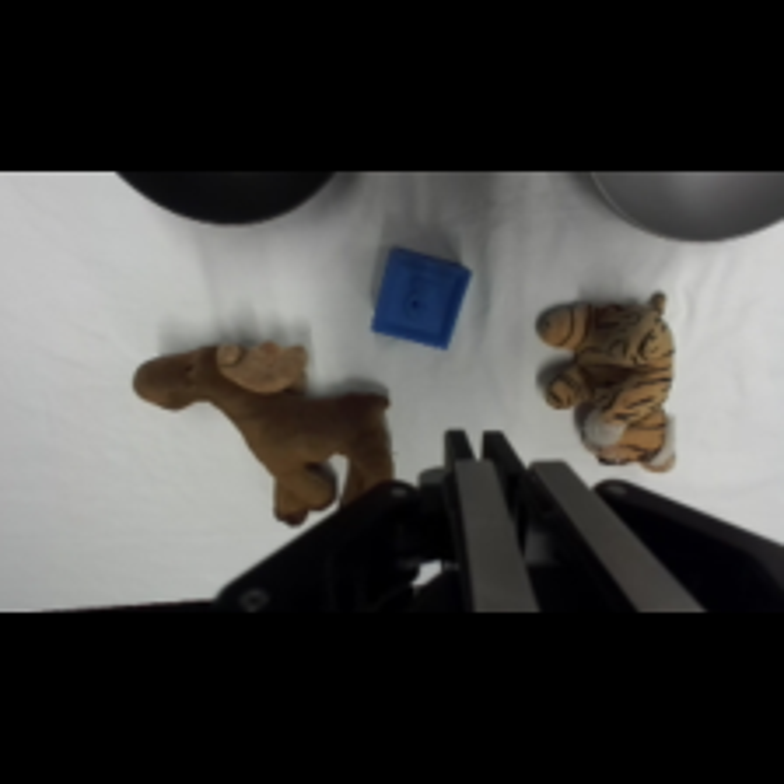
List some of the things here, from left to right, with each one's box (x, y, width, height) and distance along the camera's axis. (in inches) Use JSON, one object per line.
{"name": "brown moose plush toy", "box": [133, 343, 263, 182], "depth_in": 12.5}
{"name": "blue cube block", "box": [371, 248, 101, 102], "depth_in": 11.4}
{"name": "tiger plush toy", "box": [539, 294, 137, 178], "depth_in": 12.2}
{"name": "gray metal bowl", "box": [595, 172, 189, 70], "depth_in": 11.9}

